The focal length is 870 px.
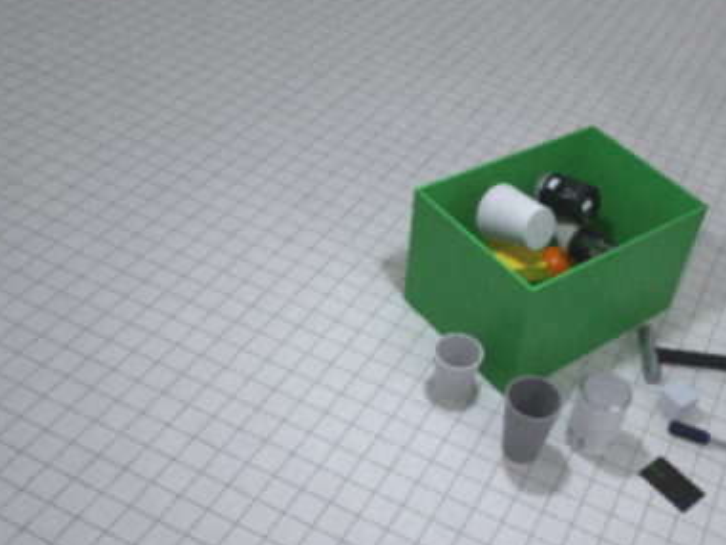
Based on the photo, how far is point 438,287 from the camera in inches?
52.19

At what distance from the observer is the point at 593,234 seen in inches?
53.72

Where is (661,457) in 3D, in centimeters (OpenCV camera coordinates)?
(43.2, 26.8, 119.6)

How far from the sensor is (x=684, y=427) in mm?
1215

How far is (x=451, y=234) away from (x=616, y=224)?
1.291ft

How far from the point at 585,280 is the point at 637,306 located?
0.692 ft

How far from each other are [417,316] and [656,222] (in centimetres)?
42.7

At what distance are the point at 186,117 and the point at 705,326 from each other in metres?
1.070

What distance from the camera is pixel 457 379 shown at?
1.225m

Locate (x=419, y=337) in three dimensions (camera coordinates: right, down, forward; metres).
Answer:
(0.089, 0.102, 1.364)

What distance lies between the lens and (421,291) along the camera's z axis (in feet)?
4.506

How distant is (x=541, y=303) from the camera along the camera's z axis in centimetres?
116.2

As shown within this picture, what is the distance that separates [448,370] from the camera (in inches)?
47.82

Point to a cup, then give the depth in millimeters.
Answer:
(455, 354), 1278 millimeters

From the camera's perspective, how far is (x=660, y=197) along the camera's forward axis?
137.4cm

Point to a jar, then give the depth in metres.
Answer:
[568, 197], 1.359 metres

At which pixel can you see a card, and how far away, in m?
[671, 484], 1.160 m
